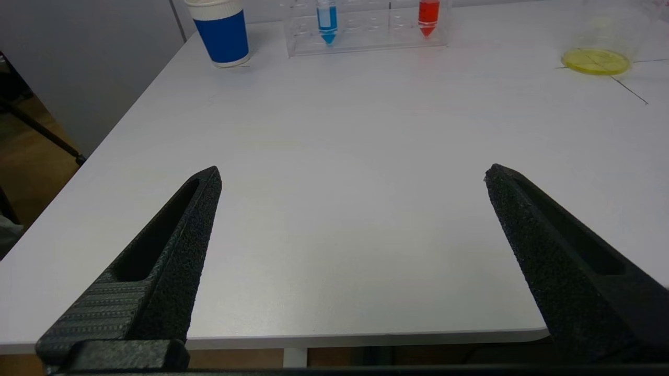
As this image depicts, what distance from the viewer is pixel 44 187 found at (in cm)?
159.9

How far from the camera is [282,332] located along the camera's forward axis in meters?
0.220

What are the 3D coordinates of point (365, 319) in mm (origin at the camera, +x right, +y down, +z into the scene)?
(23, 88, 222)

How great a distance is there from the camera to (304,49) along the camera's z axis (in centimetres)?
53.0

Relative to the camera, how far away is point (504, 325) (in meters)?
0.213

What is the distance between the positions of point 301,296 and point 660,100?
442 mm

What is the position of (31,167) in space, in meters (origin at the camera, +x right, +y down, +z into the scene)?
(-1.536, -0.090, 1.712)

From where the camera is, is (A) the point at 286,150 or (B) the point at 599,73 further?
(B) the point at 599,73

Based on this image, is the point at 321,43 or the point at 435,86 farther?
the point at 321,43

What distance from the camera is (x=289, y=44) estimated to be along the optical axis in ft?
1.746

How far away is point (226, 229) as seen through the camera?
0.947 feet

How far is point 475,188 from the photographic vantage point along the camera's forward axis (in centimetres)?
29.9

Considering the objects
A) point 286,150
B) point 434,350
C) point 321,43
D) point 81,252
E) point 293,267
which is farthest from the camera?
point 321,43

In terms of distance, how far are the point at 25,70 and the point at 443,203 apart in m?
0.986

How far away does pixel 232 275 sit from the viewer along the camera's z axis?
0.255 m

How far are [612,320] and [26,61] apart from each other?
1069 millimetres

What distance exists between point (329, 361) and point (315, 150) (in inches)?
7.92

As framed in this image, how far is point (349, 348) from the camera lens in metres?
0.231

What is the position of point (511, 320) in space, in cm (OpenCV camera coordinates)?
(11.6, 8.7, 21.4)

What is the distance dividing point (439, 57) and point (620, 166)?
0.268 metres

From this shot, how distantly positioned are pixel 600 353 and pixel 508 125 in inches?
13.27

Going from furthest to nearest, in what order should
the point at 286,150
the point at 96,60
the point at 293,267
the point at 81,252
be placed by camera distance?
the point at 96,60, the point at 286,150, the point at 81,252, the point at 293,267

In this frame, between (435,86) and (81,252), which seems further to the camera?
(435,86)
